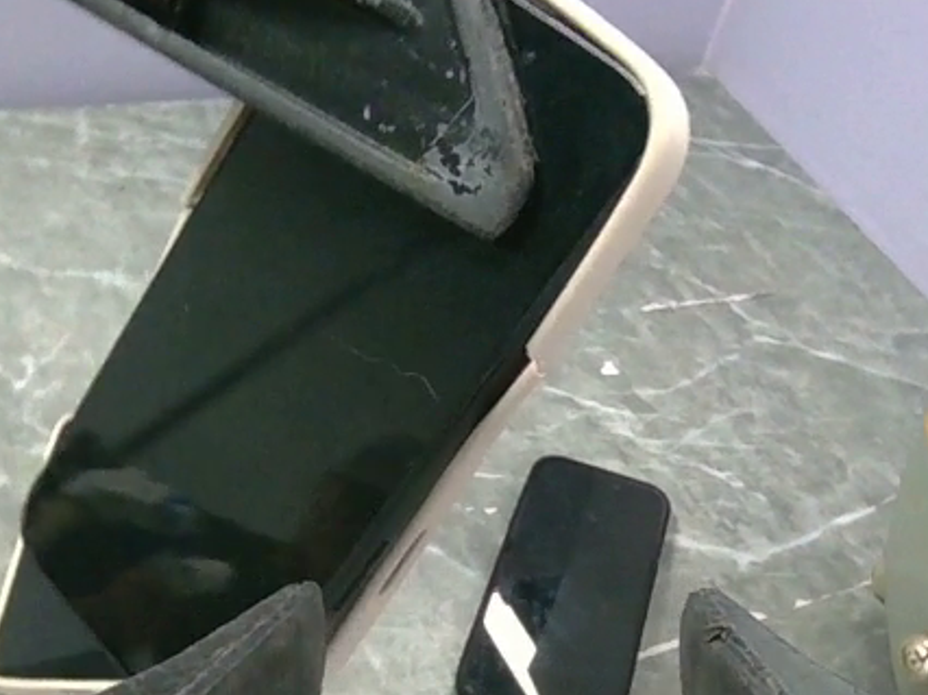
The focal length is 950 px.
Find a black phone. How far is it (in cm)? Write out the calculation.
Position in the image: (558, 630)
Endpoints: (490, 575), (644, 622)
Size in pixels = sqrt((644 - 490)^2 + (622 - 575)^2) = 161 px
Real size: about 7.6 cm
Depth = focal length * real size / size in pixels = 950 * 7.6 / 161 = 44.8 cm
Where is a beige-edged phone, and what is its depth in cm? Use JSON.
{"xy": [578, 38], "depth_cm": 14.9}
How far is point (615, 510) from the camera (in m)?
0.483
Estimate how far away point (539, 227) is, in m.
0.152
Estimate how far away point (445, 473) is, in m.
0.164
